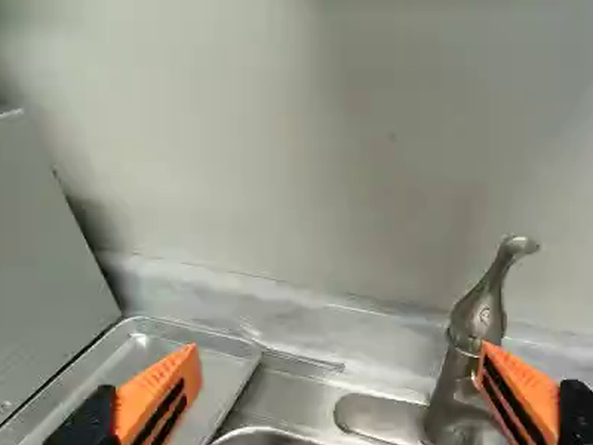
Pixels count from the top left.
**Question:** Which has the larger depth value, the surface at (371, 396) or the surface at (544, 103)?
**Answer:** surface at (371, 396)

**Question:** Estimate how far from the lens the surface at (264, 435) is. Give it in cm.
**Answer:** 39.6

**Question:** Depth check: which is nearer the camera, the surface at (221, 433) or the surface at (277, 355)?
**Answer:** surface at (221, 433)

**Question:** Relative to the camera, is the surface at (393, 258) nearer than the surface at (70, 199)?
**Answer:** yes

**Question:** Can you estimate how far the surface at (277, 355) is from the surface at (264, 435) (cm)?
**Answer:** 11.3

